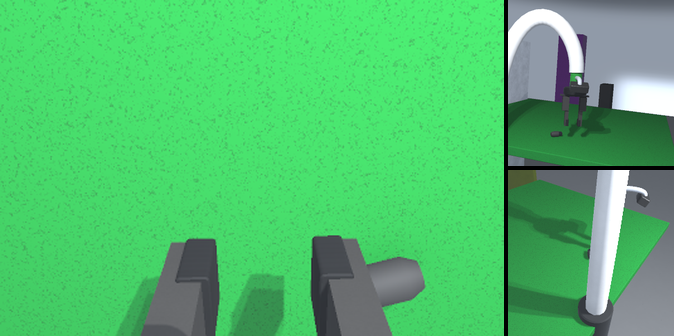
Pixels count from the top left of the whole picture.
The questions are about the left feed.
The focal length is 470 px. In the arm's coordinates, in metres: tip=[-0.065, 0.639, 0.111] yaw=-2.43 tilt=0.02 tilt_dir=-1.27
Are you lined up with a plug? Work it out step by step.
Plug: pixel (395, 279)
Spot straight below the gripper: (262, 199)
Gap right in the image ≈ 0.058 m
Gap up in the image ≈ -0.033 m
Image right, in the arm's axes = (cos(yaw), sin(yaw)) = (cos(-2.43), sin(-2.43)) = (-0.757, -0.653)
Image up, in the arm's axes = (-sin(yaw), cos(yaw)) = (0.653, -0.757)
Move = gap right * image right + gap up * image up = 0.058 * (-0.757, -0.653) + (-0.033) * (0.653, -0.757) = (-0.065, -0.013) m
Target = tip + move = (-0.065, 0.639) + (-0.065, -0.013) = (-0.130, 0.626) m
Distance to move = sqrt((-0.065)^2 + (-0.013)^2) = 0.066 m
Lined up (within 0.02 m)? 0.066 >= 0.02, so no
